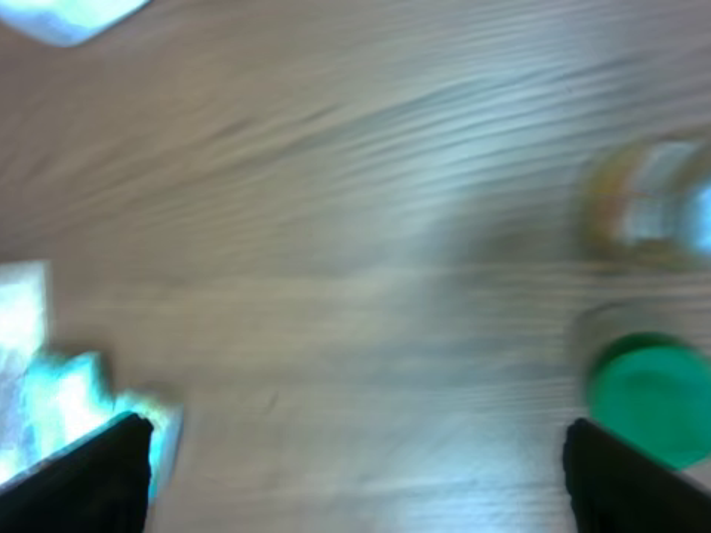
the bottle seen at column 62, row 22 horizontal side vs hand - left
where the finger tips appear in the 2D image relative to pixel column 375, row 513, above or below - above
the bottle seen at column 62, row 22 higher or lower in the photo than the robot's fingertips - higher
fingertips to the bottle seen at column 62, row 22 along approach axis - 13in
